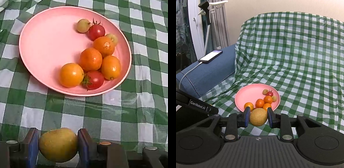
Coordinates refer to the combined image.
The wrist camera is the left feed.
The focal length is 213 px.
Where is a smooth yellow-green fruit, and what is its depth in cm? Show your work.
Pixel: (58, 144)
Opposite edges: (58, 128), (58, 162)
Span in pixels = 162 − 128 = 34 px
Real span ≈ 2.2 cm
Distance = focal length × real span ÷ span in pixels = 213 × 2.2 ÷ 34 = 13.8 cm
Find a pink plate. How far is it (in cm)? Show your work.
Pixel: (42, 45)
Opposite edges: (20, 33), (129, 69)
Span in pixels = √((129 − 20)² + (69 − 33)²) = 115 px
Real span ≈ 19.8 cm
Distance = focal length × real span ÷ span in pixels = 213 × 19.8 ÷ 115 = 36.7 cm
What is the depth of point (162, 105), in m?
0.338
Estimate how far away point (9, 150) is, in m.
0.094
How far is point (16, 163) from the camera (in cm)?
9.3
